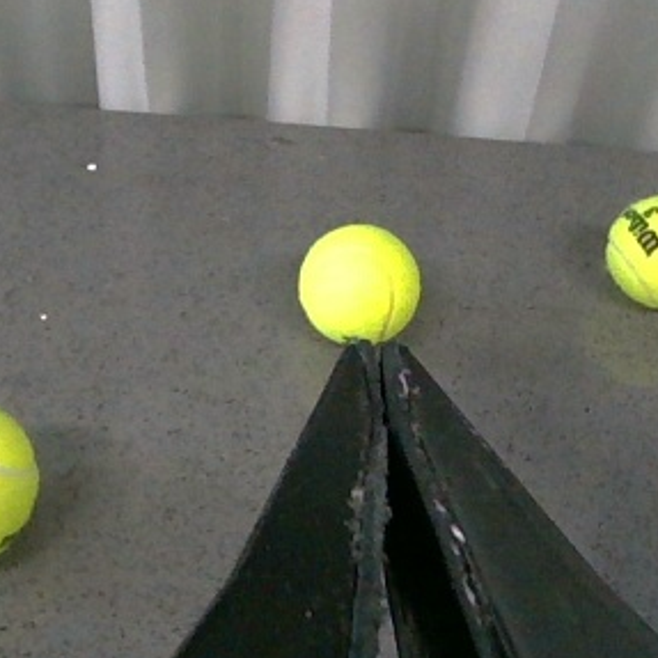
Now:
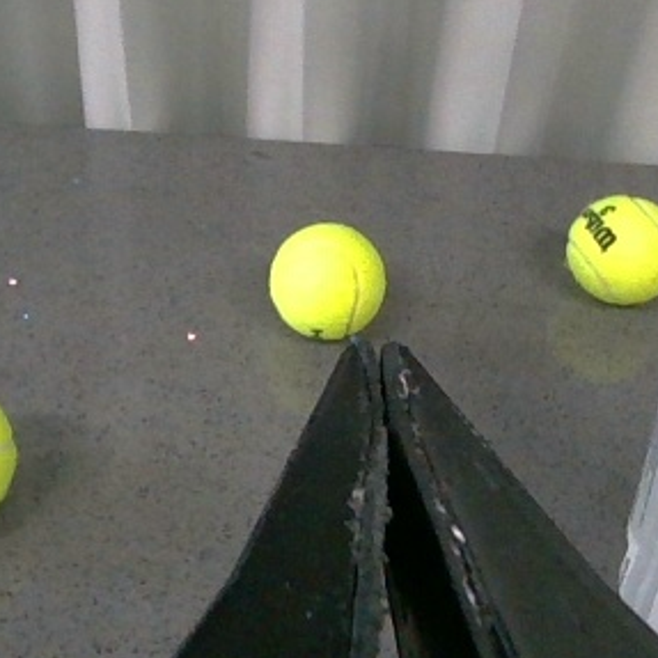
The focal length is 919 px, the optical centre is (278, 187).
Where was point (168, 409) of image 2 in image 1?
[194, 420]
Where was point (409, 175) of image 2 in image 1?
[436, 164]
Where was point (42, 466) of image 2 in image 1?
[63, 484]
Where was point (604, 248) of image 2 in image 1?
[648, 253]
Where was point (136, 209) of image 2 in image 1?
[155, 200]
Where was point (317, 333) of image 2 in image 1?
[349, 340]
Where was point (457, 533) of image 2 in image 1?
on the gripper
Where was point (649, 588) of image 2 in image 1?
out of view
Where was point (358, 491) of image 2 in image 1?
on the gripper
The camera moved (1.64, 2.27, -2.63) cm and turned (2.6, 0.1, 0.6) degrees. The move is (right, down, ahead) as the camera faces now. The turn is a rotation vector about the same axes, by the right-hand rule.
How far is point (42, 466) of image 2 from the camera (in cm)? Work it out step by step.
Same point in image 1: (63, 484)
Lens distortion: small
Corrected for the turn = (63, 484) rotated by (-2.6, -0.1, -0.6) degrees = (61, 533)
Disparity in y = 533 - 466 = 67 px
Pixels from centre = 533 - 187 = 346 px
Depth = (focal length * move down - pixels from centre * move ahead) / disparity = (919 * 2.27 - 346 * (-2.63)) / 67 = (2086.13 - (-909.98)) / 67 = 2996.11 / 67 = 44.7 cm
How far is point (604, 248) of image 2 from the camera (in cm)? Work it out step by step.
Same point in image 1: (648, 253)
Lens distortion: small
Corrected for the turn = (648, 253) rotated by (-2.6, -0.1, -0.6) degrees = (649, 291)
Disparity in x = 649 - 604 = 45 px
Pixels from centre = 649 - 278 = 371 px
Depth = (focal length * move right - pixels from centre * move ahead) / disparity = (919 * 1.64 - 371 * (-2.63)) / 45 = (1507.16 - (-975.73)) / 45 = 2482.89 / 45 = 55.2 cm
